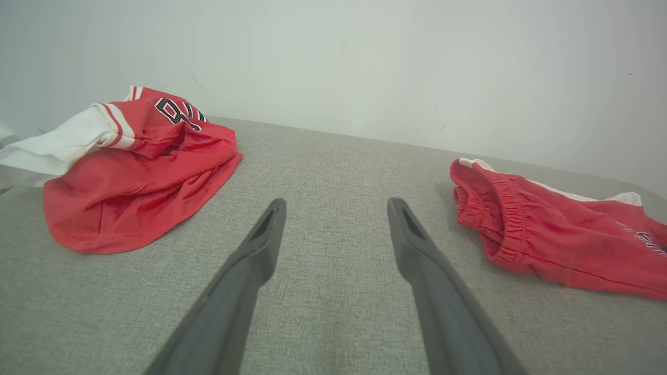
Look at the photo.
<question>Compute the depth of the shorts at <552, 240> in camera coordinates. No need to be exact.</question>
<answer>Estimated at 22 centimeters.</answer>
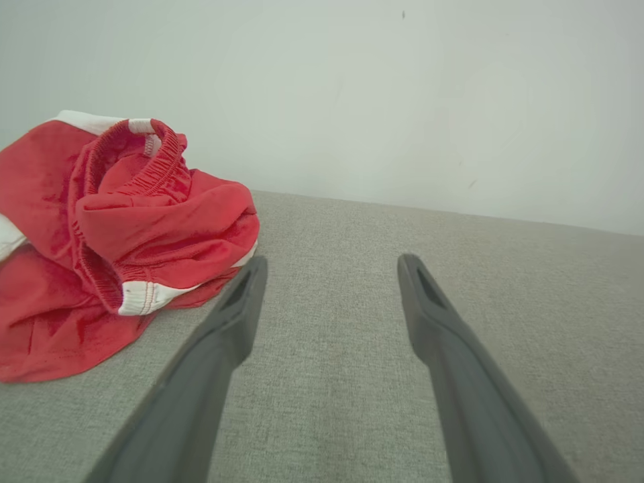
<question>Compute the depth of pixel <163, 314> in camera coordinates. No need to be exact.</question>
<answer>Estimated at 24 centimeters.</answer>
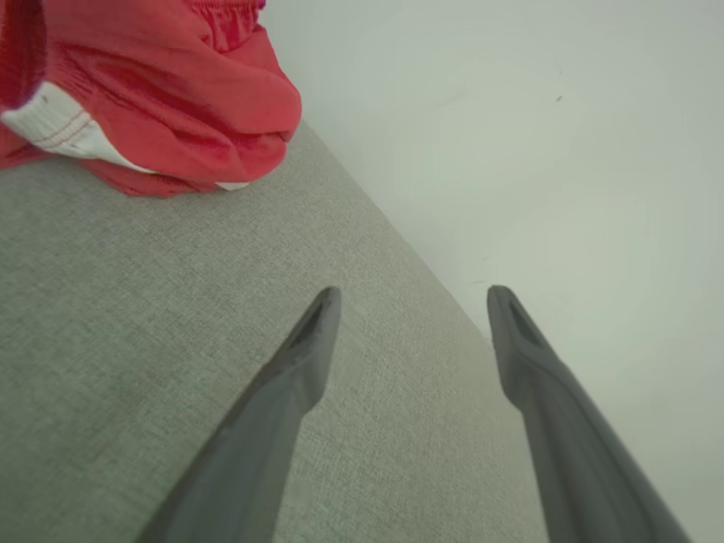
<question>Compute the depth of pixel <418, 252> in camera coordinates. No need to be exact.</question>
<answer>Estimated at 63 centimeters.</answer>
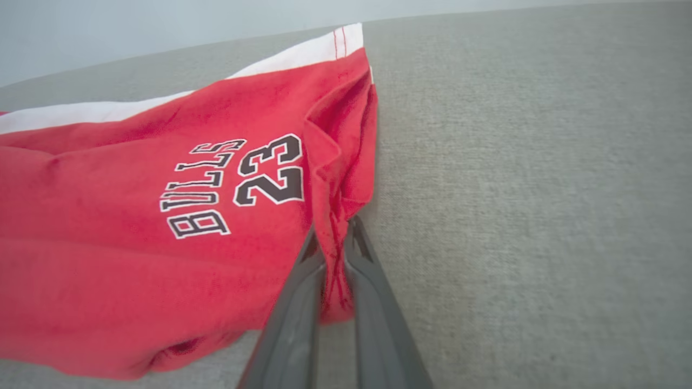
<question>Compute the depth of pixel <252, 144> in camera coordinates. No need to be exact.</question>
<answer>Estimated at 14 centimeters.</answer>
